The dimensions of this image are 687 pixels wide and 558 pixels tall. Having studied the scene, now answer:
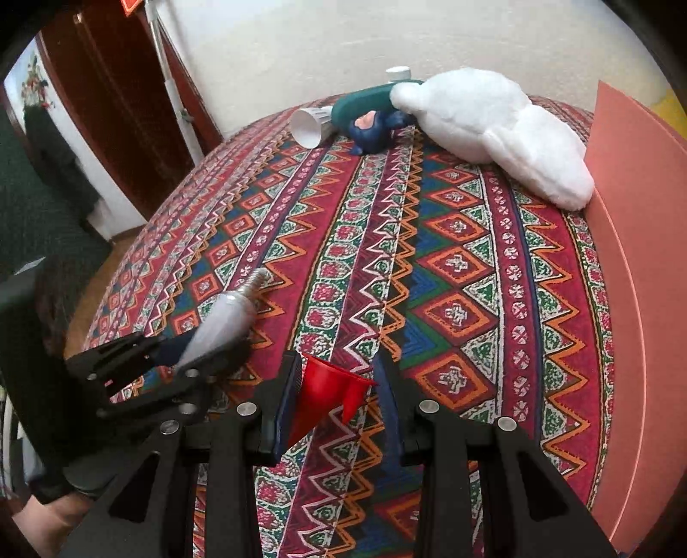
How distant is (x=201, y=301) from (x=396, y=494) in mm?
221

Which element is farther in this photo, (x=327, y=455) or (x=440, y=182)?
(x=440, y=182)

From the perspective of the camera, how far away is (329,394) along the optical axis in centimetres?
10.5

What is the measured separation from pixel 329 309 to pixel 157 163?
63.69 inches

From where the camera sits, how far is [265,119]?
0.565 metres

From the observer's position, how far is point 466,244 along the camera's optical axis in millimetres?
179

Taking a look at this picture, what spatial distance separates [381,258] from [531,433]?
6.18 inches

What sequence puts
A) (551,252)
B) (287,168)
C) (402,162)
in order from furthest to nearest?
(287,168), (402,162), (551,252)

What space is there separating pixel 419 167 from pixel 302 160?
0.166 metres

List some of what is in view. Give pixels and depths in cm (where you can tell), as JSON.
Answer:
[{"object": "patterned bedspread", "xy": [451, 265], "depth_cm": 17.4}, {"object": "white plush", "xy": [493, 124], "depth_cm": 17.3}, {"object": "pink box", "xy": [636, 214]}, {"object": "small red funnel", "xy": [326, 390], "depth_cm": 10.5}, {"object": "white cup", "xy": [308, 124], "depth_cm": 32.4}, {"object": "teal case", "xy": [365, 105], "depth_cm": 28.9}]

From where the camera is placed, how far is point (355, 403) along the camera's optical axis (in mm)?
107

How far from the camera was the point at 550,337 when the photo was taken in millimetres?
123

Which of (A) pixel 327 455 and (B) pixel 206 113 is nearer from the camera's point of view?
(A) pixel 327 455

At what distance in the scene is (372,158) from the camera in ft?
0.931

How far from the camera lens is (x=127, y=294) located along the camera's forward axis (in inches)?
11.26

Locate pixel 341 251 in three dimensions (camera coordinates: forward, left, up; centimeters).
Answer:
(20.9, -0.3, 3.0)

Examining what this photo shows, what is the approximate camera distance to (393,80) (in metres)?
0.313

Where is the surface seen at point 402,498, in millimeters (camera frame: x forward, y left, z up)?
(101, -33, -107)
